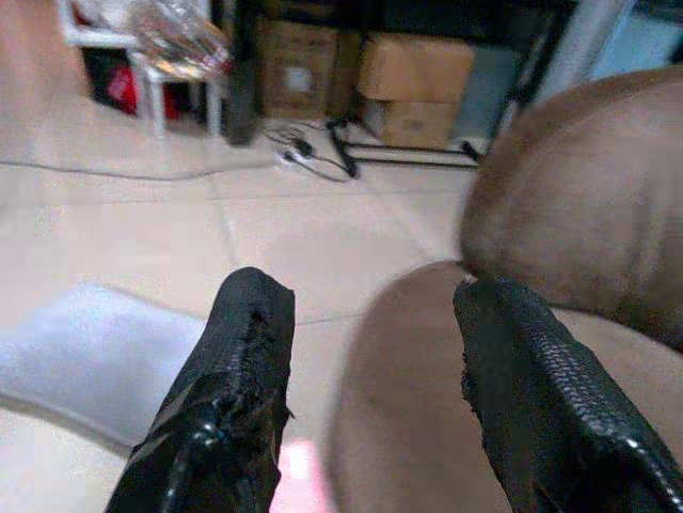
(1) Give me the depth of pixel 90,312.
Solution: 76.8 centimetres
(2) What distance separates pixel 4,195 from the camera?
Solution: 116.9 centimetres
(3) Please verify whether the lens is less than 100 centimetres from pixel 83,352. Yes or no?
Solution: Yes
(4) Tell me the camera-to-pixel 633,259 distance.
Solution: 54.3 centimetres
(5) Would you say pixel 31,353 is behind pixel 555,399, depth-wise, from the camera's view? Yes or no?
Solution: Yes
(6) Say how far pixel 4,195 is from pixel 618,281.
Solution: 142.6 centimetres
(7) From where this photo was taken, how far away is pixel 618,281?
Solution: 55.9 centimetres
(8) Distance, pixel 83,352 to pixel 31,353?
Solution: 9.4 centimetres
